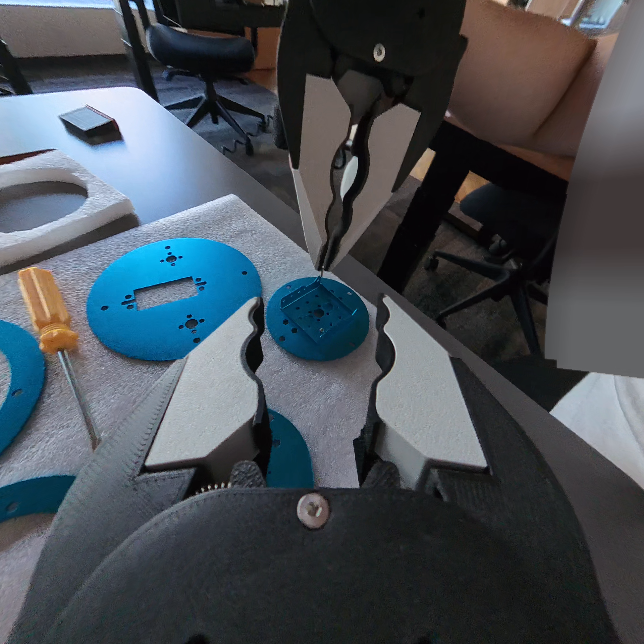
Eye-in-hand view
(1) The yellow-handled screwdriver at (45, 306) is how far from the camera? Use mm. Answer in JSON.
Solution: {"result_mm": 169}
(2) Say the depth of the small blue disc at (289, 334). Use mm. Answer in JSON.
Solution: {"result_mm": 197}
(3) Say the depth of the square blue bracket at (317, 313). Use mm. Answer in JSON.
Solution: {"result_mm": 212}
